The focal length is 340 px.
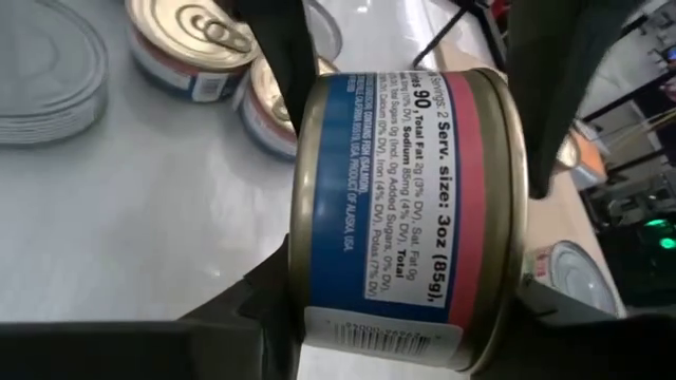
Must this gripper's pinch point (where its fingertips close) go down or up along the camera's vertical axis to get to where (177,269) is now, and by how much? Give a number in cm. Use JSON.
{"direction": "down", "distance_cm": 2.7}

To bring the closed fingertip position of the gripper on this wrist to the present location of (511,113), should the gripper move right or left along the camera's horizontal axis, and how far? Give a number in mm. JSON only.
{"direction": "right", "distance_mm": 24}

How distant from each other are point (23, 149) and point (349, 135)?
0.210 meters

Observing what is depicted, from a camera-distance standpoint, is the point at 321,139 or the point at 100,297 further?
the point at 100,297

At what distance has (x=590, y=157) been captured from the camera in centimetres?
241.3

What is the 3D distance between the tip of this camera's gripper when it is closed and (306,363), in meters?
0.143

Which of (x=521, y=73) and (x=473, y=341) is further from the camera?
(x=521, y=73)

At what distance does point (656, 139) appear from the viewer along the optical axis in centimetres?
262.7

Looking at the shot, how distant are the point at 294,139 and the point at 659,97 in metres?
3.589

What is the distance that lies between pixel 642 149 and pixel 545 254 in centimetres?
327.1

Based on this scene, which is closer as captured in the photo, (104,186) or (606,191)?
(104,186)

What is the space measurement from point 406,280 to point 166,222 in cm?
18.6

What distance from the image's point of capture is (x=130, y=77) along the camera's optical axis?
234mm

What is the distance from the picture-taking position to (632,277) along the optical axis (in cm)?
215.4

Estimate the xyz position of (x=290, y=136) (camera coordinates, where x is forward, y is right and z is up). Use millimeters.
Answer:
(237, -38, 38)

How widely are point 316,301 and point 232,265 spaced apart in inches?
6.39

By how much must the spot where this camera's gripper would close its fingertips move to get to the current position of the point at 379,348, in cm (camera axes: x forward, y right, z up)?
(-3.3, -0.3, -1.6)

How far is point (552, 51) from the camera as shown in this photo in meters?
0.104

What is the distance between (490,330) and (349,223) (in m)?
0.038

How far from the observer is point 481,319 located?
68mm

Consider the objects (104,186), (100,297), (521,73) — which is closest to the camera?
(521,73)

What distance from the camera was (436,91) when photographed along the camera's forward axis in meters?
0.078

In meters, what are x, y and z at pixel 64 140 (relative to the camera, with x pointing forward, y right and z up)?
(0.197, -0.163, 0.030)

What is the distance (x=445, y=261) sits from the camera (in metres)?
0.065

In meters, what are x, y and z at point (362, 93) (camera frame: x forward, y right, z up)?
(0.078, 0.004, 0.022)

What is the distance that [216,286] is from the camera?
0.207 m

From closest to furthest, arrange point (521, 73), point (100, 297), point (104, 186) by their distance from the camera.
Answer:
point (521, 73) < point (100, 297) < point (104, 186)
